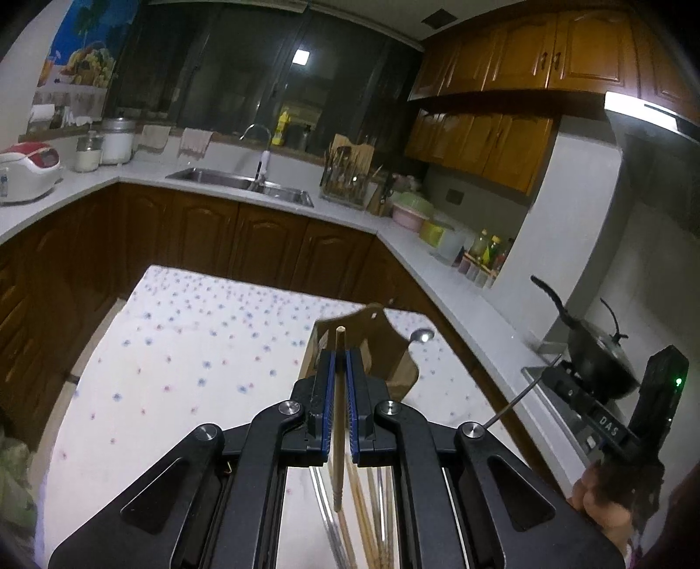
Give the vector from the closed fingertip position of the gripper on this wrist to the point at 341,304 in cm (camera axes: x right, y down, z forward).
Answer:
(1.1, 0.8, 57.4)

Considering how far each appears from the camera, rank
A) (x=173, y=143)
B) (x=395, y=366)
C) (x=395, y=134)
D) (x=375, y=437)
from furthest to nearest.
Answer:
(x=395, y=134) > (x=173, y=143) > (x=395, y=366) > (x=375, y=437)

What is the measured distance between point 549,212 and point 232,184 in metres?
1.60

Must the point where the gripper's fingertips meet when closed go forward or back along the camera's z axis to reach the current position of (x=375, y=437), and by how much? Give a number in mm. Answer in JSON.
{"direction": "back", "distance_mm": 65}

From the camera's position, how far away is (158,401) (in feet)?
0.97

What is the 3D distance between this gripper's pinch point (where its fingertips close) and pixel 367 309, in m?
0.23

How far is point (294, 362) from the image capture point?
47.0 cm

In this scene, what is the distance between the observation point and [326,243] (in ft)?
4.57

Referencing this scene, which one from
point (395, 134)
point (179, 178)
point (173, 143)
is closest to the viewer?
point (179, 178)

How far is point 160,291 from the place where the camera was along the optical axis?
0.49m

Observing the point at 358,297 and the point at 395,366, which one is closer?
the point at 395,366

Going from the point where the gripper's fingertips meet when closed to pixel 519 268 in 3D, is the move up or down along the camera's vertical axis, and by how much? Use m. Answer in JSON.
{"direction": "up", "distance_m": 0.111}

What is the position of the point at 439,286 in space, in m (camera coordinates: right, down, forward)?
(0.367, -0.003, 0.925)

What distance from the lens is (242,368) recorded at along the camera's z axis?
1.363 feet

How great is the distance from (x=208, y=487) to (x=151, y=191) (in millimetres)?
1436

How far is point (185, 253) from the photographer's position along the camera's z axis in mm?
1257

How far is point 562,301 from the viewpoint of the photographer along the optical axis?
0.66 metres

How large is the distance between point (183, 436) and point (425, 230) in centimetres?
157.6

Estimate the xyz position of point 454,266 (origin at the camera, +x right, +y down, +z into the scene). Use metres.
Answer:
(0.591, -0.105, 1.265)

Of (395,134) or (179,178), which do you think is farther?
(395,134)

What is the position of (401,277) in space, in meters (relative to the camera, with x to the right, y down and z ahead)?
(0.268, -0.042, 1.097)

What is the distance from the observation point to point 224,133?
1558 mm

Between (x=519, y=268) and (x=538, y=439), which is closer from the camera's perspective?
(x=538, y=439)

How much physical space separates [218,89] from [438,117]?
1526 mm

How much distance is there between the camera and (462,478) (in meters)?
0.05

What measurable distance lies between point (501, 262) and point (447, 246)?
0.935 ft

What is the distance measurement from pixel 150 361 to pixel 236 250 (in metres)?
1.04
